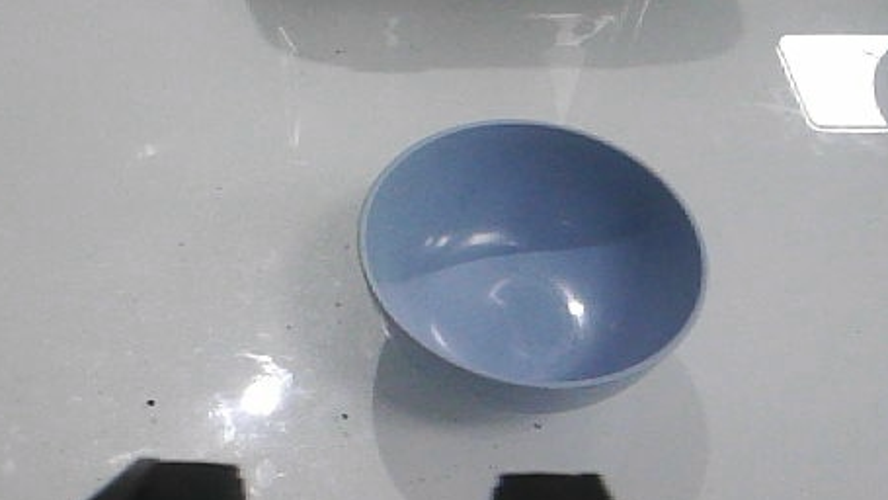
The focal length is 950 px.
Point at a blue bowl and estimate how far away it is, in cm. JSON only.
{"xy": [527, 252], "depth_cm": 43.5}
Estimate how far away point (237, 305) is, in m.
0.416
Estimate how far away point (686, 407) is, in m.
0.397
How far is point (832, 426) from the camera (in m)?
0.392
